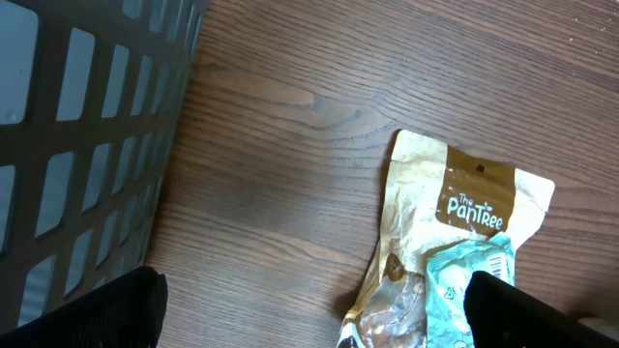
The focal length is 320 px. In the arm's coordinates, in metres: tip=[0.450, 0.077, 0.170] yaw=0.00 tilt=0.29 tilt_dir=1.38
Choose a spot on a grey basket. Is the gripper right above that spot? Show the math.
Grey basket: pixel (95, 54)
Spot straight below the gripper: (298, 180)
Gap right in the image ≈ -0.072 m
Gap up in the image ≈ 0.072 m
Image right, in the arm's axes = (cos(yaw), sin(yaw)) = (cos(0.00), sin(0.00)) = (1.000, 0.000)
Image up, in the arm's axes = (-sin(yaw), cos(yaw)) = (0.000, 1.000)
Move = gap right * image right + gap up * image up = -0.072 * (1.000, 0.000) + 0.072 * (0.000, 1.000) = (-0.072, 0.072) m
Target = tip + move = (0.450, 0.077) + (-0.072, 0.072) = (0.378, 0.149) m
Distance to move = sqrt((-0.072)^2 + 0.072^2) = 0.102 m
Lined up (within 0.02 m)? 0.102 >= 0.02, so no
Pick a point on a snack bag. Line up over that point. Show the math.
Snack bag: pixel (460, 197)
Spot straight below the gripper: (298, 180)
Gap right in the image ≈ 0.129 m
Gap up in the image ≈ -0.009 m
Image right, in the arm's axes = (cos(yaw), sin(yaw)) = (cos(0.00), sin(0.00)) = (1.000, 0.000)
Image up, in the arm's axes = (-sin(yaw), cos(yaw)) = (0.000, 1.000)
Move = gap right * image right + gap up * image up = 0.129 * (1.000, 0.000) + (-0.009) * (0.000, 1.000) = (0.129, -0.009) m
Target = tip + move = (0.450, 0.077) + (0.129, -0.009) = (0.579, 0.068) m
Distance to move = sqrt(0.129^2 + (-0.009)^2) = 0.129 m
Lined up before moving (within 0.02 m)? 0.129 >= 0.02, so no
